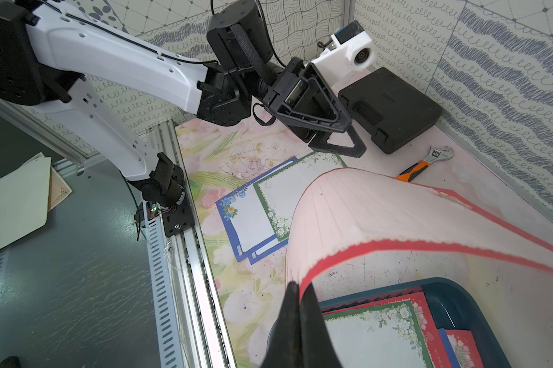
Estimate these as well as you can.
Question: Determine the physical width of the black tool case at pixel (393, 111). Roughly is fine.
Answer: Around 9 inches, I'd say.

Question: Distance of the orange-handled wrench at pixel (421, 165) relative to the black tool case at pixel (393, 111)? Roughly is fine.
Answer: The distance is about 6 inches.

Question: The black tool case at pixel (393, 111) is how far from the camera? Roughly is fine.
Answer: It's roughly 23 inches from the lens.

